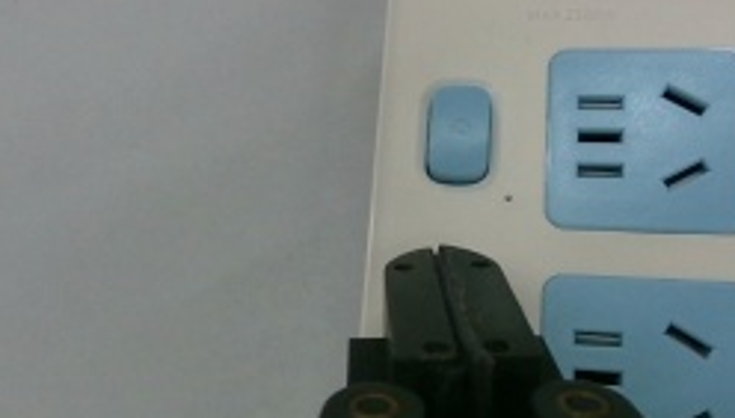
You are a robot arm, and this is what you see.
* **farther one between the surface at <523, 13> and the surface at <173, 170>:** the surface at <173, 170>
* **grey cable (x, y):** not found
* **pixel of the blue switch button:** <460, 134>
* **the blue socket at <650, 380> depth value:** 10.1 cm
